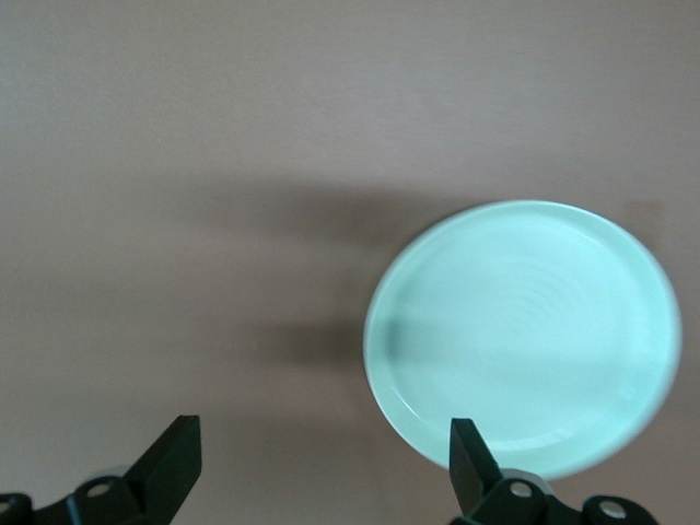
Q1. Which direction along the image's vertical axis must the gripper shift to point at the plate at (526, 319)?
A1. Up

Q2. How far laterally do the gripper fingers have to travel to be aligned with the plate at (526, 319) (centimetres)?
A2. 11.9cm right

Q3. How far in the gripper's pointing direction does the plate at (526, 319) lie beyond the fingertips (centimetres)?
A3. Around 10.3cm

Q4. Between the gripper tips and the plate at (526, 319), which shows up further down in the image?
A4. The gripper tips

